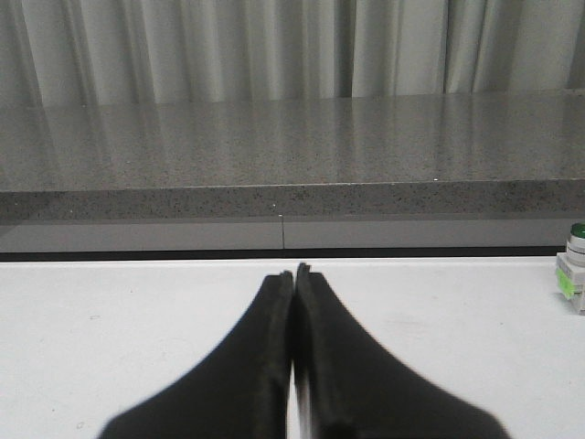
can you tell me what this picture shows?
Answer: a dark pointed gripper reaches over a mostly empty white surface, with a small white and green object at the right edge and a speckled grey ledge and pale curtain-like folds behind.
Compute the norm of the vector from the white table at 111,320 to the point at 418,97. Give it in millimeters. Tell me briefly.
Answer: Around 810 millimetres, point to point.
What is the distance between the camera and the point at 5,186, in millimeters? Tell me briefly.
Answer: Its depth is about 563 millimetres.
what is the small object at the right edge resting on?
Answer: the white surface
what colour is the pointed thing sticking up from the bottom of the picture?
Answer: it's black.
Compared with the point at 431,155, is the white table at 111,320 farther from the camera?
Answer: no
